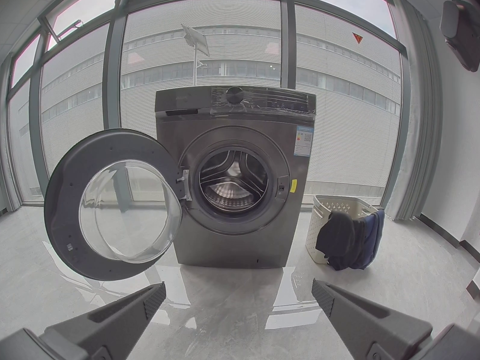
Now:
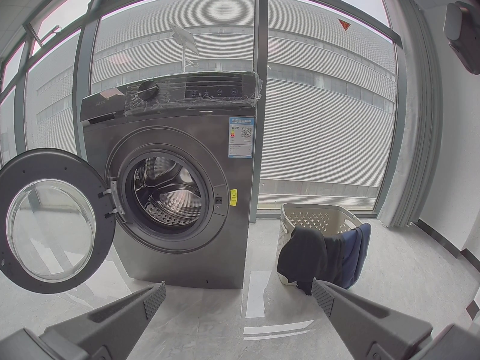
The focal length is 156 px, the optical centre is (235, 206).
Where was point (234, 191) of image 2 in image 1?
[295, 181]
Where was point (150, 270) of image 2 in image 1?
[204, 253]
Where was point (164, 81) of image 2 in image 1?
[248, 90]
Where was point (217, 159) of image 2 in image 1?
[285, 155]
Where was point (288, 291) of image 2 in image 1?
[321, 268]
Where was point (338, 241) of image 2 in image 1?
[362, 223]
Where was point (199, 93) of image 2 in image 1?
[277, 104]
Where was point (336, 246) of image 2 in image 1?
[360, 227]
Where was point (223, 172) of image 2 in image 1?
[288, 166]
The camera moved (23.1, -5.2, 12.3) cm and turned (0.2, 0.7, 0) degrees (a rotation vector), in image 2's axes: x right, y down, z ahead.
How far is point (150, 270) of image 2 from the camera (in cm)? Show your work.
In image 1: (204, 253)
Lens distortion: too large to triangulate
Estimated depth ≈ 63.7 cm
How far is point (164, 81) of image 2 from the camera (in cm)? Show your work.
In image 1: (248, 90)
Lens distortion: too large to triangulate
Estimated depth ≈ 33.0 cm
